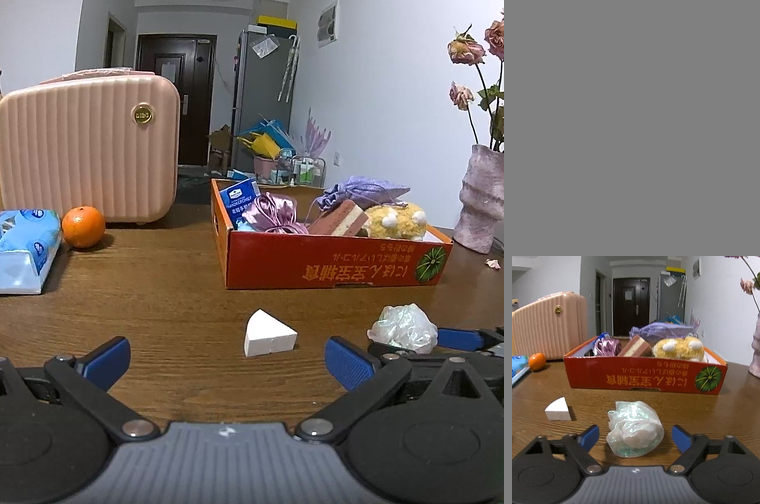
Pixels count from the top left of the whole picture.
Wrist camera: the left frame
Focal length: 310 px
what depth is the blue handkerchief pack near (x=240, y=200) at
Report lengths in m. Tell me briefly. The blue handkerchief pack near (x=240, y=200) lies at roughly 0.440 metres from the camera.
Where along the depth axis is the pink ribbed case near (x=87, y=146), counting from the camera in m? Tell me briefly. The distance from the camera to the pink ribbed case near (x=87, y=146) is 0.380 metres.
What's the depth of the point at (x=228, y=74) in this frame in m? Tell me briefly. In this image, the depth of the point at (x=228, y=74) is roughly 4.087 metres.
